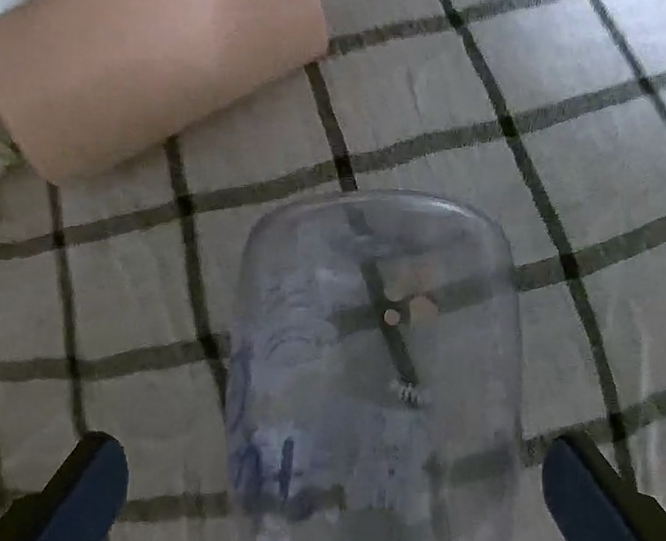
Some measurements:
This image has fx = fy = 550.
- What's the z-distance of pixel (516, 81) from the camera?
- about 18.3 cm
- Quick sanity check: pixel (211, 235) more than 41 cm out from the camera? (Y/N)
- N
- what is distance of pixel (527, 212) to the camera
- about 16.9 cm
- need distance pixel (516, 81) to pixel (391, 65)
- about 4.7 cm
